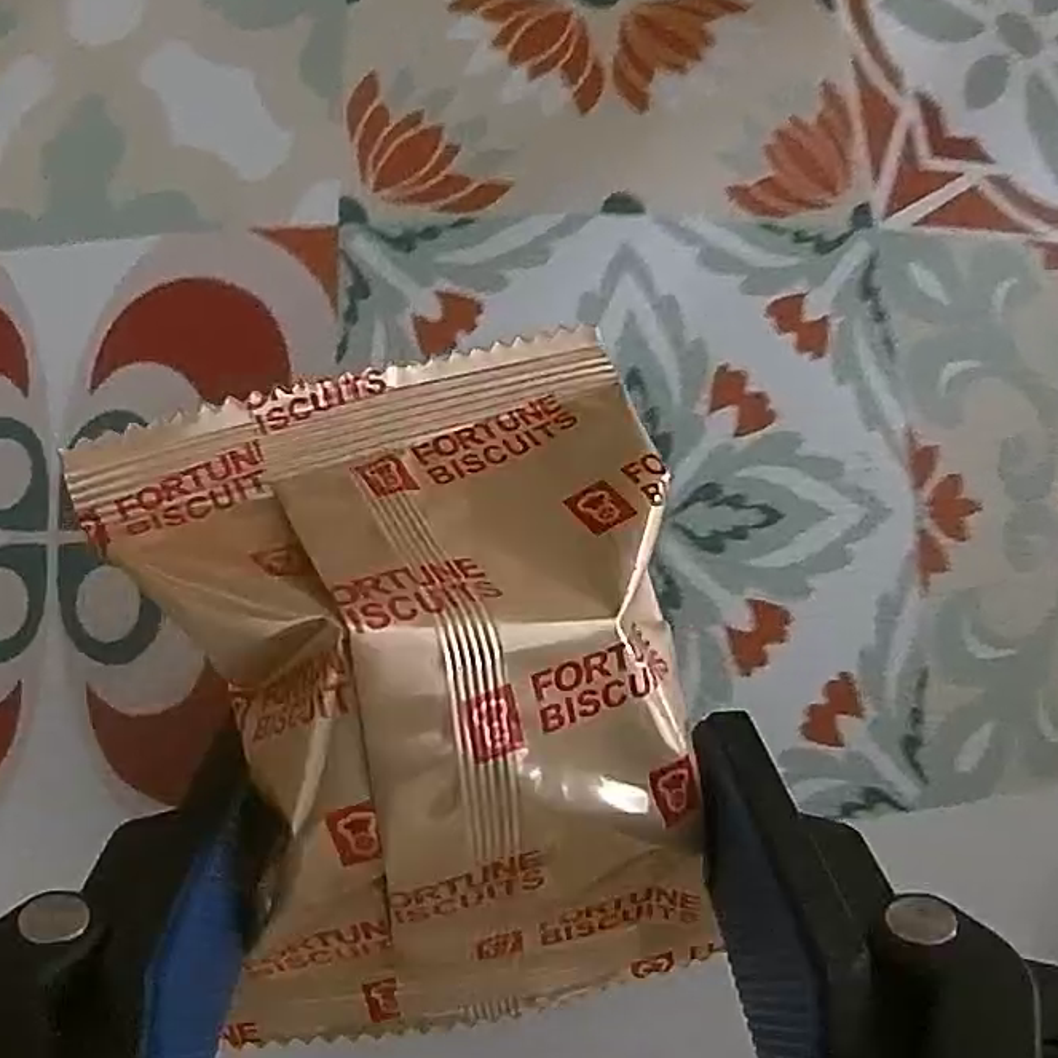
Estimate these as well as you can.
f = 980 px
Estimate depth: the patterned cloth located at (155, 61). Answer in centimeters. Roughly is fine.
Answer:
16 cm, roughly.
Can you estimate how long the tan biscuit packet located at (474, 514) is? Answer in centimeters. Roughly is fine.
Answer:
Somewhere around 8 cm.
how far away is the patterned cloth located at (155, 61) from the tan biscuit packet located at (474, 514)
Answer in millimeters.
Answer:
roughly 113 mm
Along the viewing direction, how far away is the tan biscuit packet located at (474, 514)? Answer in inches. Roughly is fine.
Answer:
Roughly 4 in.
